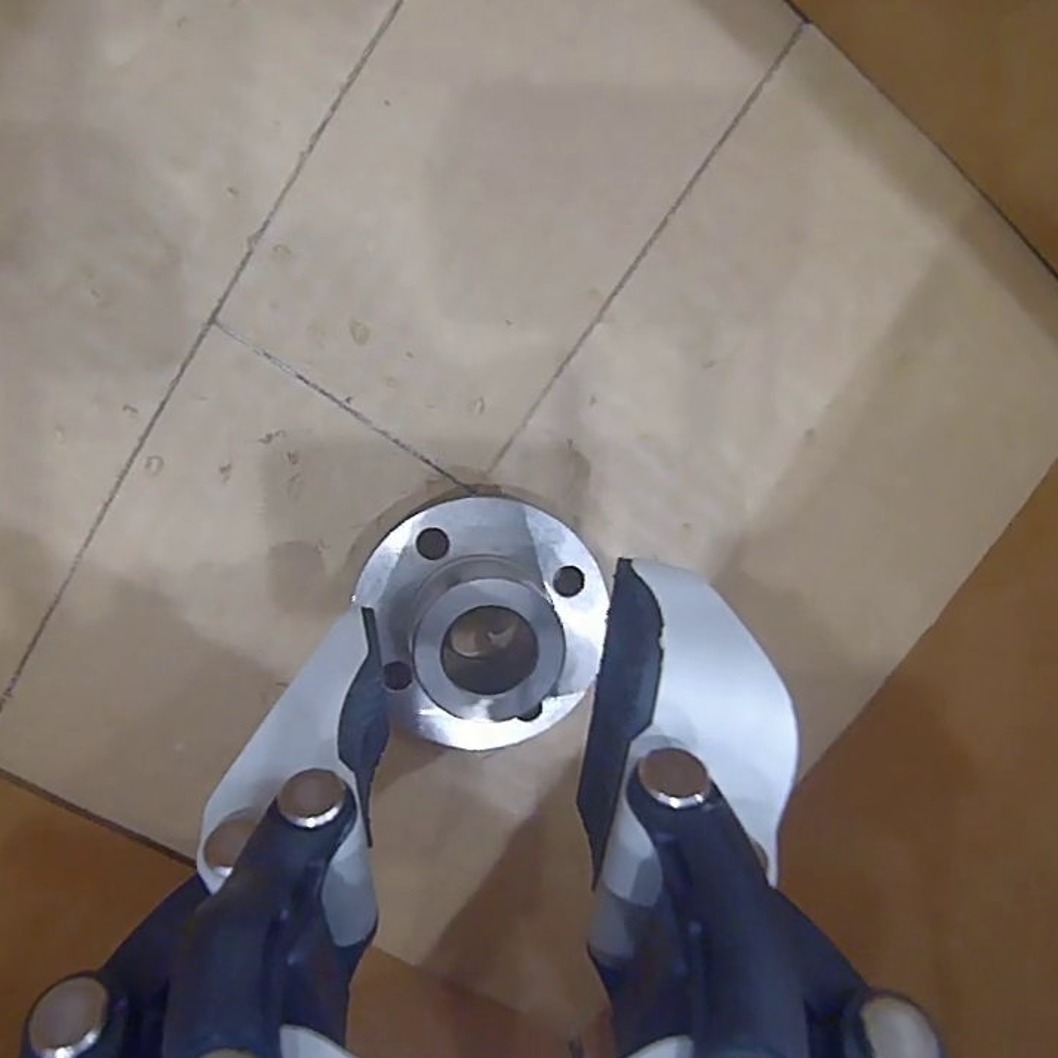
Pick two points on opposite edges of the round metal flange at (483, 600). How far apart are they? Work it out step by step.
Real size: about 5.4 cm
Endpoints: (452, 500), (527, 737)
Apparent size = sqrt((527 - 452)^2 + (737 - 500)^2) = 249 px
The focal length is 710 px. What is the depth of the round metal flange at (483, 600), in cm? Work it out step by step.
Distance = focal length * real size / apparent size = 710 * 5.4 / 249 = 15.4 cm
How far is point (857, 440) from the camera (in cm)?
14.9
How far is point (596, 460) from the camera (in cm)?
14.5
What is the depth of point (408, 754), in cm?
15.9
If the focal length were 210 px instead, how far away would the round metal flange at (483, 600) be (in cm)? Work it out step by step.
Distance = focal length * real size / apparent size = 210 * 5.4 / 249 = 4.6 cm
